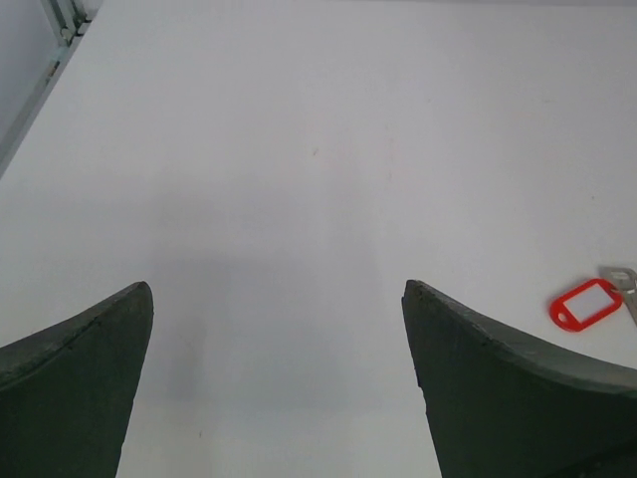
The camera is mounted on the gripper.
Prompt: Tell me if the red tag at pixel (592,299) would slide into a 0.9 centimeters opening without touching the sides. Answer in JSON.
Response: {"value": false}

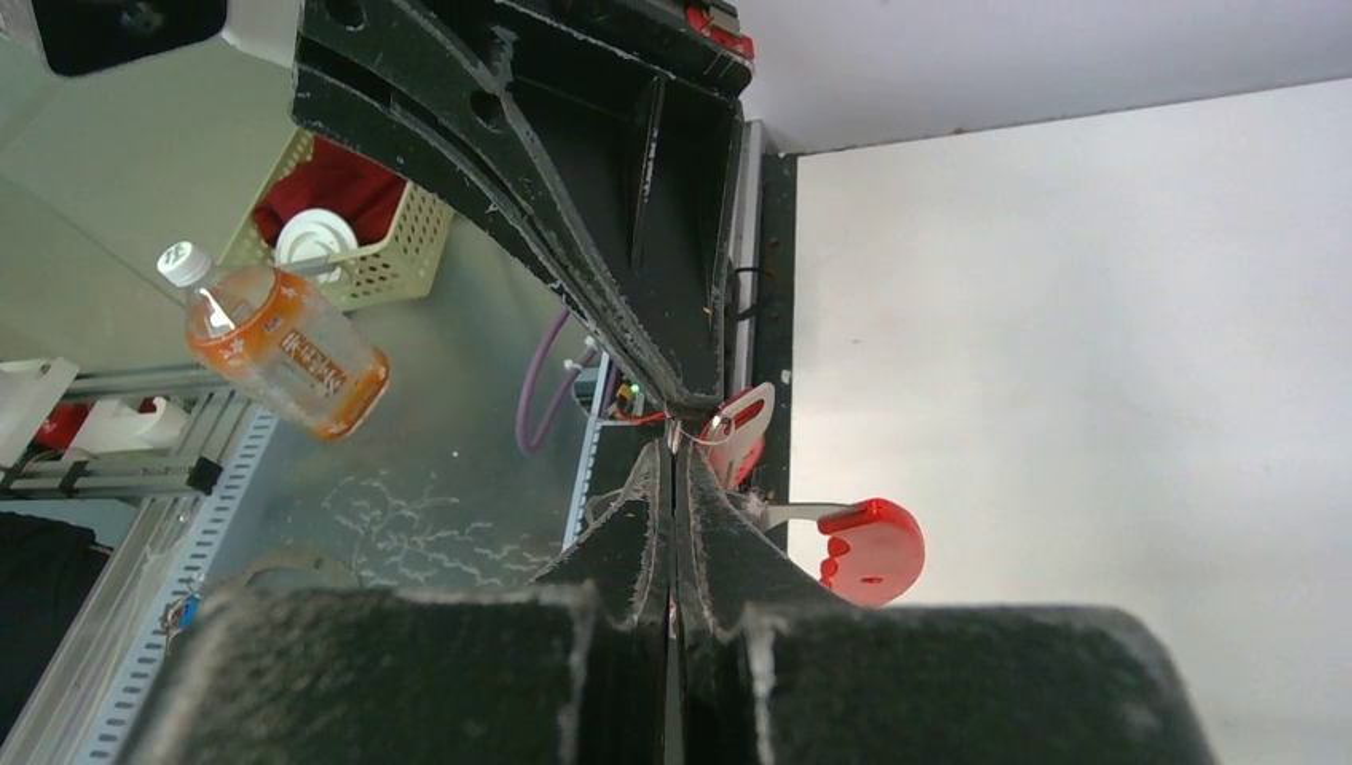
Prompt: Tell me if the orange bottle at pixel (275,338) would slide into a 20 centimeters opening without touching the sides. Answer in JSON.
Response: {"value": true}

